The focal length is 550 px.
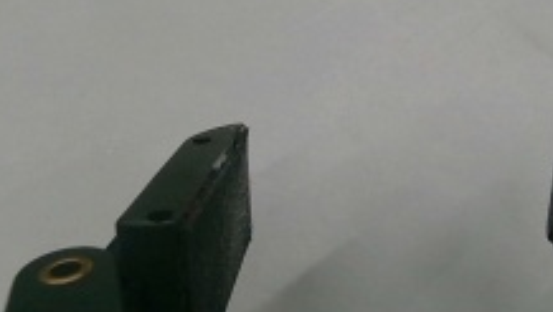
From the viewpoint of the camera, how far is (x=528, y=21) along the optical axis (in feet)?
0.518

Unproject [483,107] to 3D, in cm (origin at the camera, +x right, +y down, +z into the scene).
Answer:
(5.6, -1.3, 14.2)

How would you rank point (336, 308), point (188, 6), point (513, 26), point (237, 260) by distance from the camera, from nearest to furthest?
point (237, 260) < point (336, 308) < point (513, 26) < point (188, 6)

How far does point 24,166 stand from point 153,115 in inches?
1.35

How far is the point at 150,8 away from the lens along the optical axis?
182 millimetres

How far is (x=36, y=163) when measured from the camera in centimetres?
15.0

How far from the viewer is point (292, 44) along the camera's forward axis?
0.539 ft

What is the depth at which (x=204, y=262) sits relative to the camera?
7.6 centimetres

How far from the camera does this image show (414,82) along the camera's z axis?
0.150 metres

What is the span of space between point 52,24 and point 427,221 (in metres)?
0.133

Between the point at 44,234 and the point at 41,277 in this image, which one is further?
the point at 44,234

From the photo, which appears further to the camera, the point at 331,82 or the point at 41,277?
the point at 331,82

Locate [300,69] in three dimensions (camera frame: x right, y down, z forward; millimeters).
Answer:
(7, -25, 158)

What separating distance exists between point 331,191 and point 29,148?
0.266 ft

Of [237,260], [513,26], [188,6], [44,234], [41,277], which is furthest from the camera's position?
[188,6]

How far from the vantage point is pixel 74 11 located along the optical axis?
7.30 inches

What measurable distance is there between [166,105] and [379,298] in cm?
7.9

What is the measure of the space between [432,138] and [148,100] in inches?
3.10

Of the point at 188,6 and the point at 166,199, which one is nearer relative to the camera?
the point at 166,199

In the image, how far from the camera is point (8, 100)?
0.165m

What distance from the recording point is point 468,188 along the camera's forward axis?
0.129 m

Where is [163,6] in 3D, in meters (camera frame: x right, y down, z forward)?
(-0.036, -0.048, 0.182)

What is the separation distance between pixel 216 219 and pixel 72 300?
0.077ft
